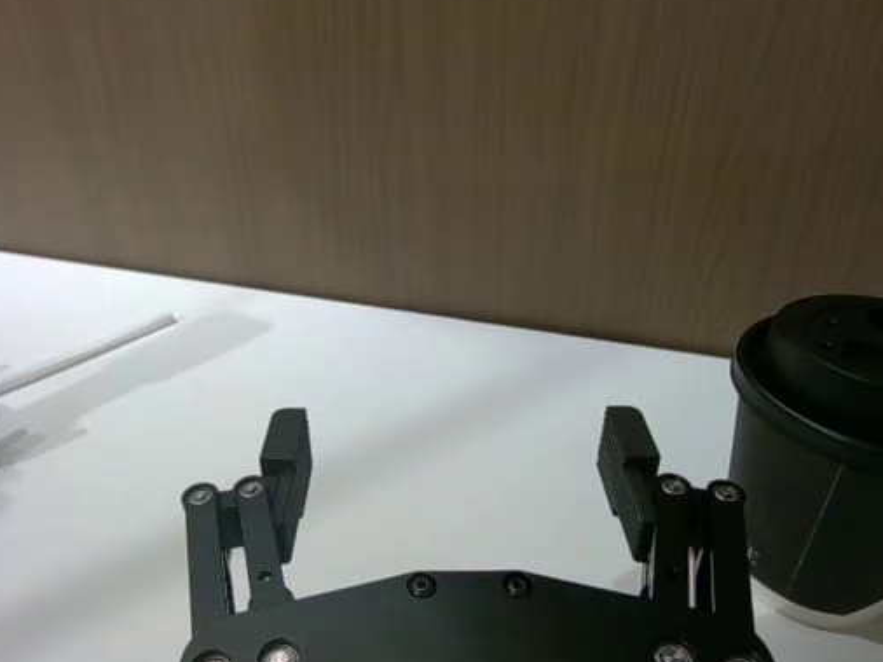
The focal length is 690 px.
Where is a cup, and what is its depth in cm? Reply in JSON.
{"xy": [854, 460], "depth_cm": 20.2}
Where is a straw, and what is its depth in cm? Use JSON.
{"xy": [88, 353], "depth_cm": 43.0}
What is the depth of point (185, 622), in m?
0.271
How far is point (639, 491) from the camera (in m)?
0.154
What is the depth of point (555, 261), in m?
0.416
